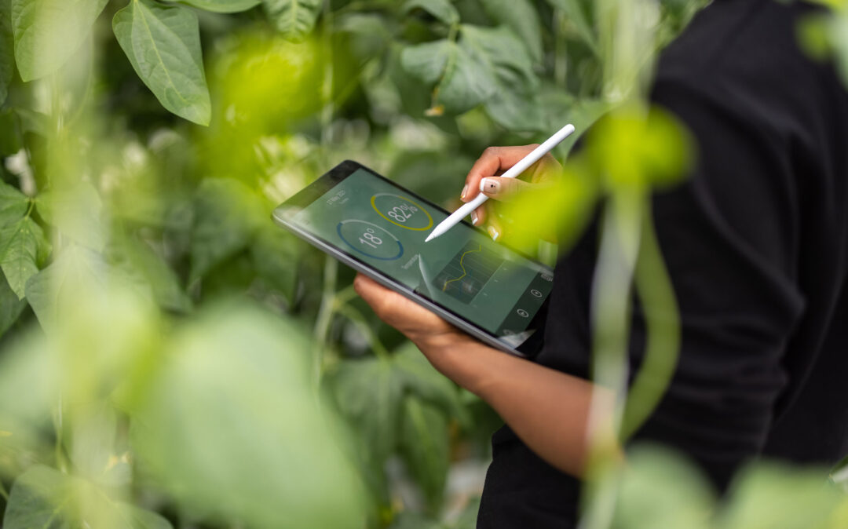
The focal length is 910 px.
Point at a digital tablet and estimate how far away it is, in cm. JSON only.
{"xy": [418, 264], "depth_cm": 74.6}
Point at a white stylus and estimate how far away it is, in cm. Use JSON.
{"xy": [507, 175], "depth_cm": 69.9}
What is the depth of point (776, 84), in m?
0.491
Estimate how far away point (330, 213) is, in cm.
76.6
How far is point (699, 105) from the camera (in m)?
0.485
